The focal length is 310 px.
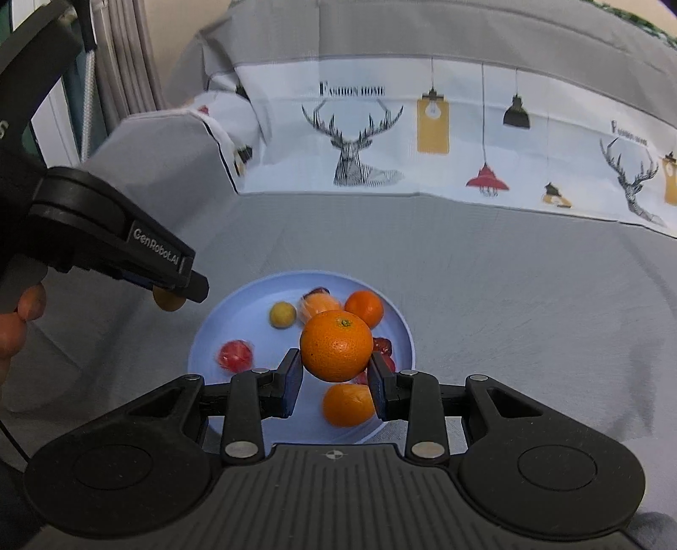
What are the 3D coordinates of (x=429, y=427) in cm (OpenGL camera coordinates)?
(2.2, -3.3, -6.6)

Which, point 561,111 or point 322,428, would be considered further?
point 561,111

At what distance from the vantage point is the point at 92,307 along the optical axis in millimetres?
263

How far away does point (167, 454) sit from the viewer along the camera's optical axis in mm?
51

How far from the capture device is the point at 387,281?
353 mm

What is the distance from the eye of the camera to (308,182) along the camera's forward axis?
54.3 centimetres

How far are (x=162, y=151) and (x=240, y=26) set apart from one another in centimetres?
37.4

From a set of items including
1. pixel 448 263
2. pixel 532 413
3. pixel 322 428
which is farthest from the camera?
pixel 448 263

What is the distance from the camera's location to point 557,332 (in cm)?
27.6

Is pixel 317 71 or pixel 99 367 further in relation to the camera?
pixel 317 71

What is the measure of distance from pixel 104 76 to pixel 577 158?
3.699 ft

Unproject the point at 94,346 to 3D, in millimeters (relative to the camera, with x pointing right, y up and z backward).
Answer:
(-257, -67, -260)

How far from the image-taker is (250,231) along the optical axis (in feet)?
1.477

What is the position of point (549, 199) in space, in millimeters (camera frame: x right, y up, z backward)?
(380, 149, -456)

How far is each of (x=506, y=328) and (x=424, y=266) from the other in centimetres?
12.4

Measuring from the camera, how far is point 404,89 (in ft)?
1.655

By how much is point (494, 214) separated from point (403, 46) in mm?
361

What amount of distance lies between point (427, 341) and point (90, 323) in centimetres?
34.7

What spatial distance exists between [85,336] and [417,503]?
0.344 m

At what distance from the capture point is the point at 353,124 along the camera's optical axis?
1.804 ft

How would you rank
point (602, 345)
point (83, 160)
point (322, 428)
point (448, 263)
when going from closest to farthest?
point (322, 428) → point (602, 345) → point (448, 263) → point (83, 160)

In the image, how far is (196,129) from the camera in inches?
16.80

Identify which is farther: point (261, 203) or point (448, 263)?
point (261, 203)
